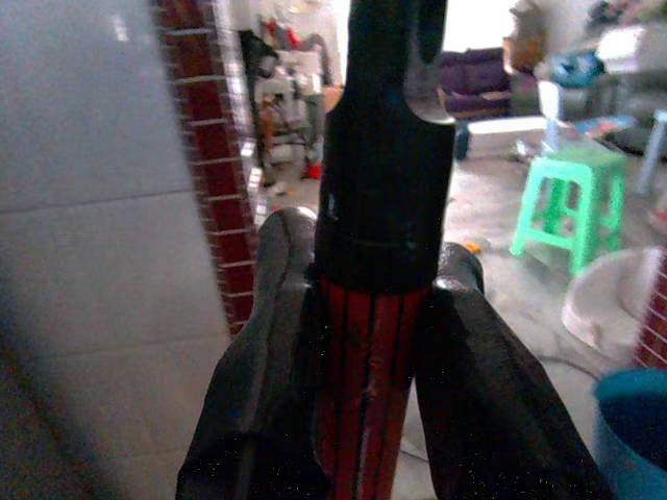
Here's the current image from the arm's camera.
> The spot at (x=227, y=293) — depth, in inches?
23.7 in
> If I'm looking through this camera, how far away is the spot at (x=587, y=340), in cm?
121.4 cm
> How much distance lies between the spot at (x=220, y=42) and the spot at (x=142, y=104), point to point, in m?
0.115 m
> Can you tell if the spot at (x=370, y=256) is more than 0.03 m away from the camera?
yes
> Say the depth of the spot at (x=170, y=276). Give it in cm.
58.5 cm
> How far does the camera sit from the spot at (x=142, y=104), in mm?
482 mm
